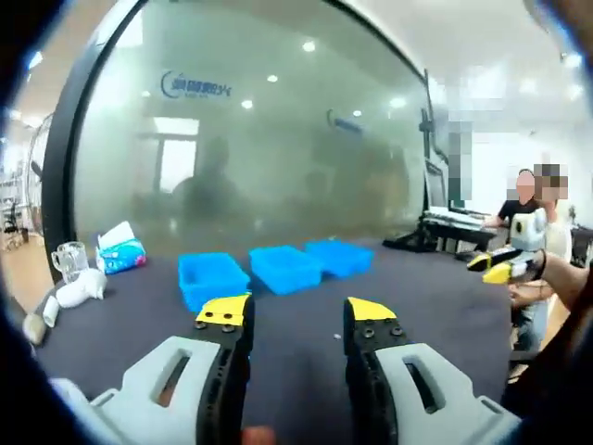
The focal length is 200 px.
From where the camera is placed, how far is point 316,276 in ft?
1.337

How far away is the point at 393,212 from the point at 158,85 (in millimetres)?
1258

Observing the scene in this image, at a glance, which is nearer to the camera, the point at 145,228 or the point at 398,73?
the point at 145,228

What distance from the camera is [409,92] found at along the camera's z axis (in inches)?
44.79

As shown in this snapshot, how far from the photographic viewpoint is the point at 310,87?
0.674 m

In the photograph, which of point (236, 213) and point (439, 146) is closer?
point (236, 213)

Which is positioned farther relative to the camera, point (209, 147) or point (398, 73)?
point (398, 73)

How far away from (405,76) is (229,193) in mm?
1545

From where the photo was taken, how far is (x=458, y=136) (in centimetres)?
90.4

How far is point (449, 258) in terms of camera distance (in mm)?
573

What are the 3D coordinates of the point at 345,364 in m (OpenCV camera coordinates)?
(0.049, 0.178, 0.180)

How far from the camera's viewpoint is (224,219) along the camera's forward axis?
56.6 centimetres

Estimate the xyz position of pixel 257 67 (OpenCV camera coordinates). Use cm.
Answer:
(-16.5, -52.2, 54.2)

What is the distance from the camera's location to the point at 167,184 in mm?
454

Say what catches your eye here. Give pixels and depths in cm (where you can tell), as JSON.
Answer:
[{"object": "glass cup", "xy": [67, 260]}, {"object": "tissue pack", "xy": [120, 255]}, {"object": "desk", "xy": [434, 311], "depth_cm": 27.2}]

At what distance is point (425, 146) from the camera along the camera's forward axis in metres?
0.869

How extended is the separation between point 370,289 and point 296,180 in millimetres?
450

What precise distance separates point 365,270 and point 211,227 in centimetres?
45.8
